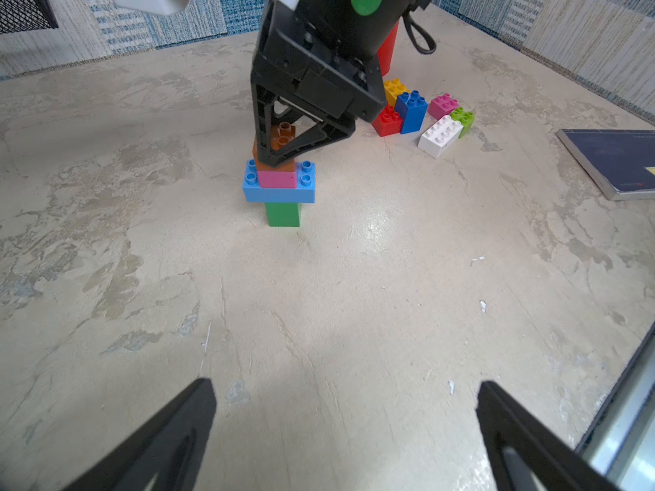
which direction should the robot hand go, and how much, to face the blue brick at pixel (412, 104) straight on
Use m. Count right and down as positive.
0.082, -0.071

i need the depth for the blue brick at pixel (412, 104)
Use m.
0.362

